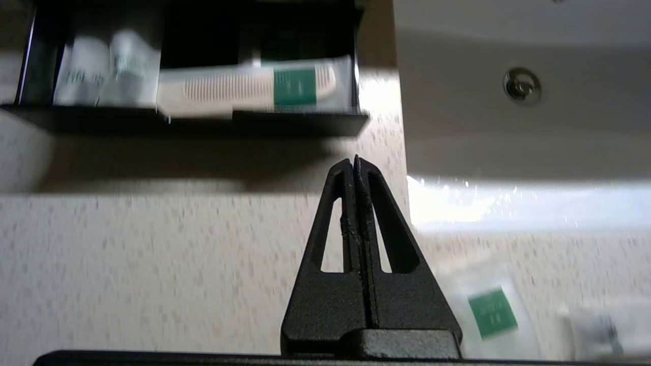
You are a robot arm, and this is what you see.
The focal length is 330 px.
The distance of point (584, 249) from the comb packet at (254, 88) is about 11.0 inches.
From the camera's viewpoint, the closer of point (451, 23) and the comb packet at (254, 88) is the comb packet at (254, 88).
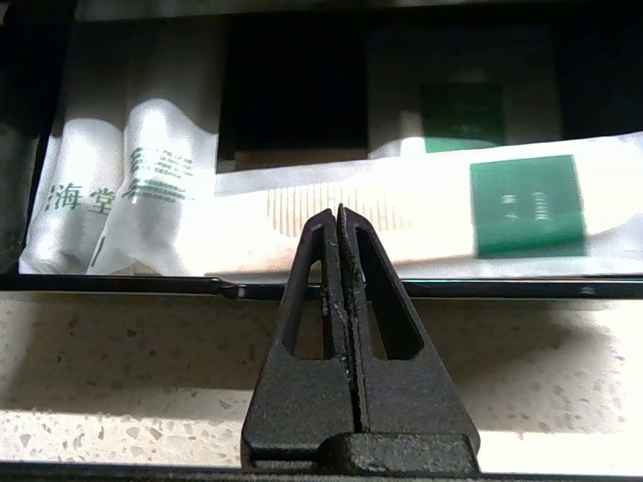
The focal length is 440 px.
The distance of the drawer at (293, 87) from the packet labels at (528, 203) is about 3.5 inches.
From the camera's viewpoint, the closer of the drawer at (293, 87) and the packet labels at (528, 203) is the packet labels.
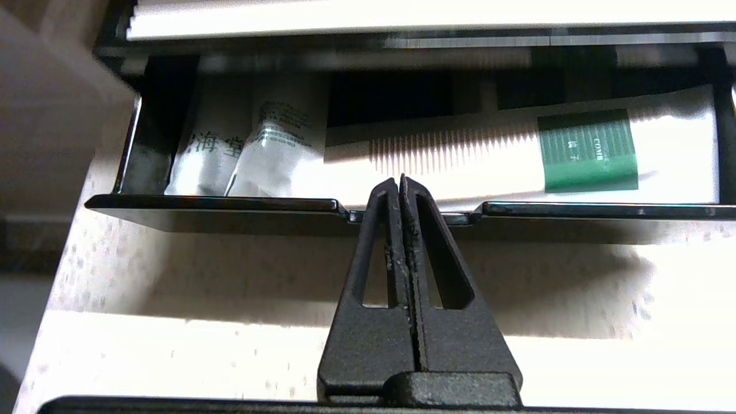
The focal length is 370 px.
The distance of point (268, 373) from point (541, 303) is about 4.2 inches.
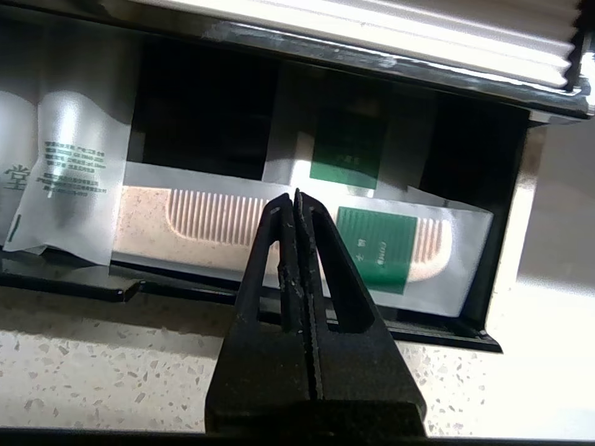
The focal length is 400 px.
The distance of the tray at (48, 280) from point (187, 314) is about 2.8 inches.
